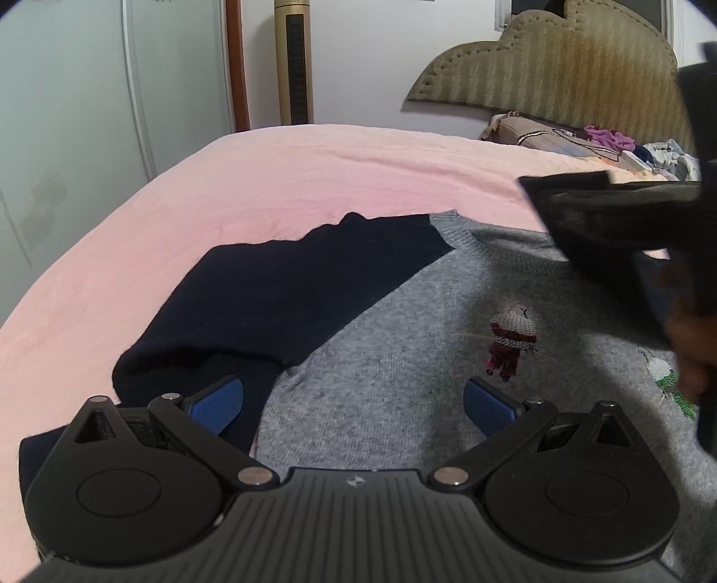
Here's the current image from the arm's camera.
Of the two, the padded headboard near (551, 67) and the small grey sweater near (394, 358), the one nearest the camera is the small grey sweater.
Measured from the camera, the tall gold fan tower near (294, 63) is 0.996 m away.
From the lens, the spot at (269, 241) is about 0.276 m away.
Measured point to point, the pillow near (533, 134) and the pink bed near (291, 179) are 1.008 m apart.
